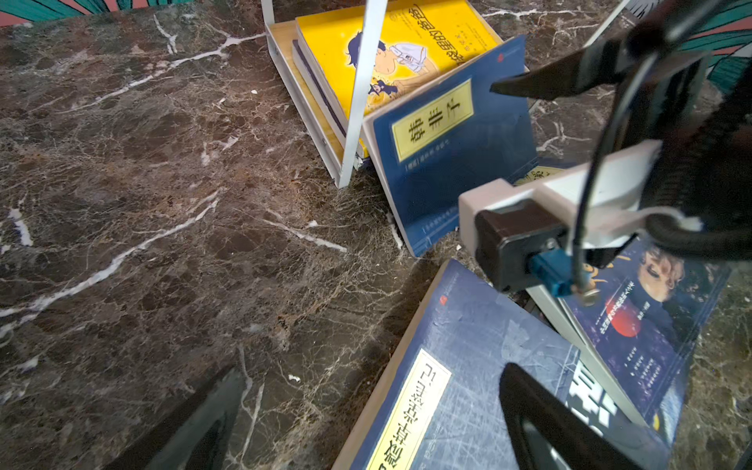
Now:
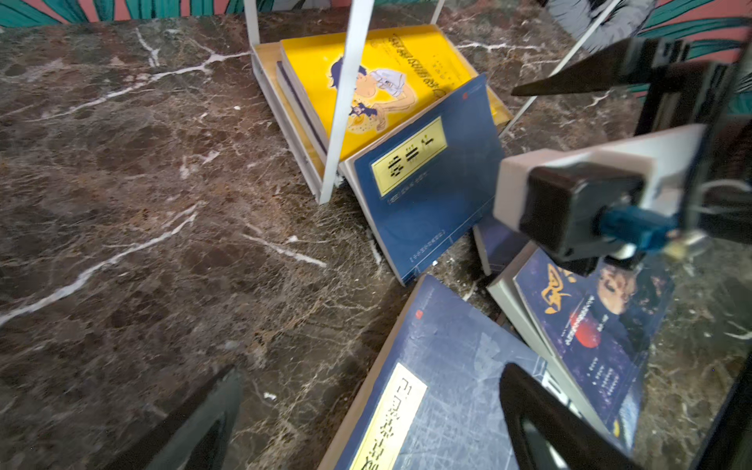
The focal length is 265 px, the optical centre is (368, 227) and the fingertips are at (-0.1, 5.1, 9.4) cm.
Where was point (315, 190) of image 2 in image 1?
[334, 174]
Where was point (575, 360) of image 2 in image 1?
[610, 349]
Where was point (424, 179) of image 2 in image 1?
[446, 147]
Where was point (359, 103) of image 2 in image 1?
[379, 80]
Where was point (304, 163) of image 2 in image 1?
[322, 146]
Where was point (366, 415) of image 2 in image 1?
[390, 400]
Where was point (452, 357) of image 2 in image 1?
[478, 344]
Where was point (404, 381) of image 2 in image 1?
[428, 367]
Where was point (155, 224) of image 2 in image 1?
[179, 211]
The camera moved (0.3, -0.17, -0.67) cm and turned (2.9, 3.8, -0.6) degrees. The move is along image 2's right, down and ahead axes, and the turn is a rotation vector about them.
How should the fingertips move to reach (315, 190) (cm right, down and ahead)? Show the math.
In image 1: (334, 174)
Lens distortion: small
Without the rotation = (334, 174) rotated by (-2.9, -3.8, 0.6) degrees = (317, 187)
Disparity in y = 187 − 190 = -3 px, too small to triangulate
Depth ≈ 28.4 cm
Right of the camera ≈ -5.6 cm
Down from the camera ≈ -3.7 cm
Offset = (right, down, depth) − fingertips = (-5.6, -3.7, 28.4) − (-0.1, 5.1, 9.4) = (-5.5, -8.8, 19.0) cm
Between the fingers? no
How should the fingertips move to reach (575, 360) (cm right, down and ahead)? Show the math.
In image 1: (610, 349)
Lens distortion: small
Without the rotation = (610, 349) rotated by (-2.9, -3.8, 0.6) degrees = (584, 361)
Disparity in x = 584 − 575 = 9 px, too small to triangulate
Depth ≈ 23.4 cm
Right of the camera ≈ 18.4 cm
Down from the camera ≈ 11.0 cm
Offset = (right, down, depth) − fingertips = (18.4, 11.0, 23.4) − (-0.1, 5.1, 9.4) = (18.5, 5.9, 14.0) cm
Between the fingers? no
